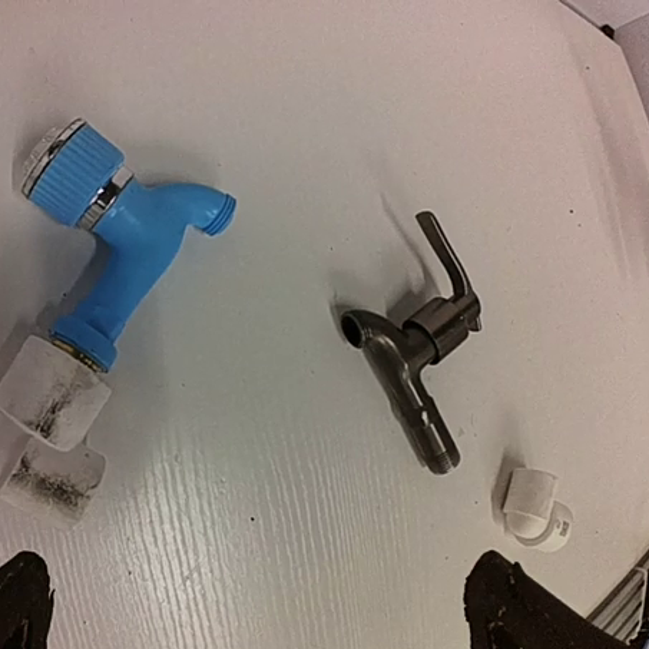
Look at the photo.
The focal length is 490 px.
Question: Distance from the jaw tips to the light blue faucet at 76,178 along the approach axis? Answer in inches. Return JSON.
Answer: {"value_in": 4.4}

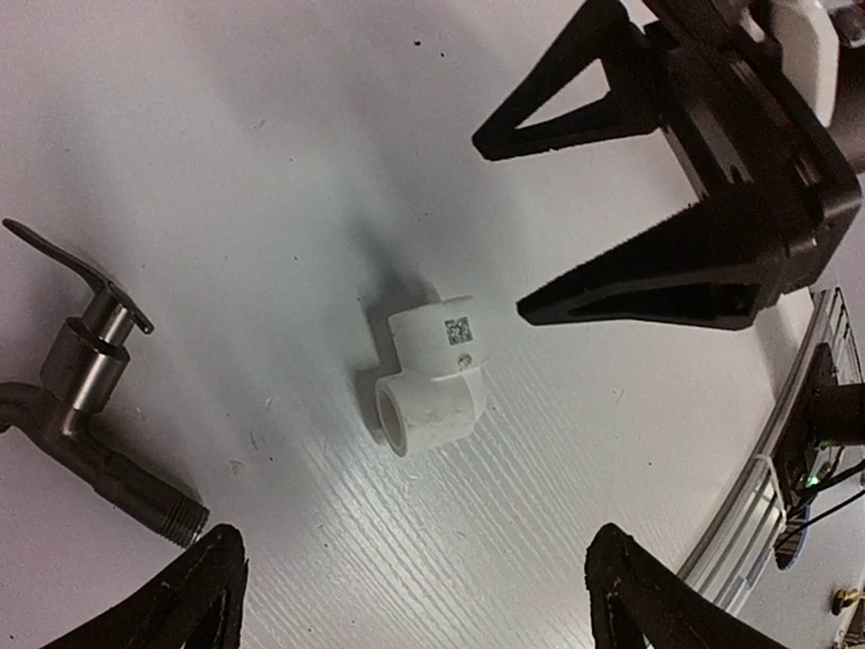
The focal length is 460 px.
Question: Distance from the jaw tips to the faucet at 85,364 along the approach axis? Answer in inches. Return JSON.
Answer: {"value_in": 1.9}

